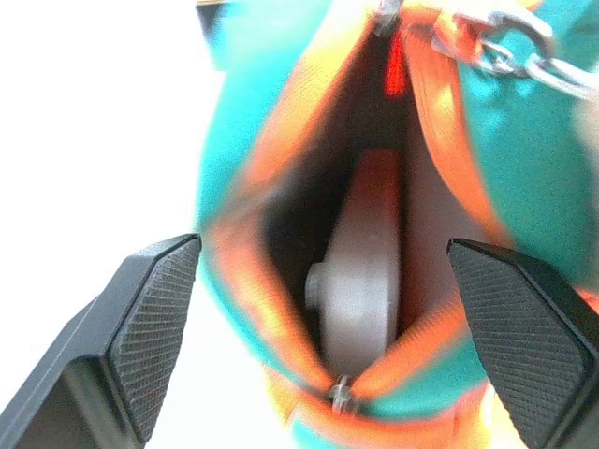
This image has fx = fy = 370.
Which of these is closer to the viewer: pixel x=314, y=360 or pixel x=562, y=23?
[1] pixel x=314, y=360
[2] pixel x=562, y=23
2
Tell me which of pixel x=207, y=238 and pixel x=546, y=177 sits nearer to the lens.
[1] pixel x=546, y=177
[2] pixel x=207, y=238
1
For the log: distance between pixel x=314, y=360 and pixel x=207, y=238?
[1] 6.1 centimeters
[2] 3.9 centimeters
1
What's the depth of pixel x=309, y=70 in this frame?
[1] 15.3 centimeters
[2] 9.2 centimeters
2
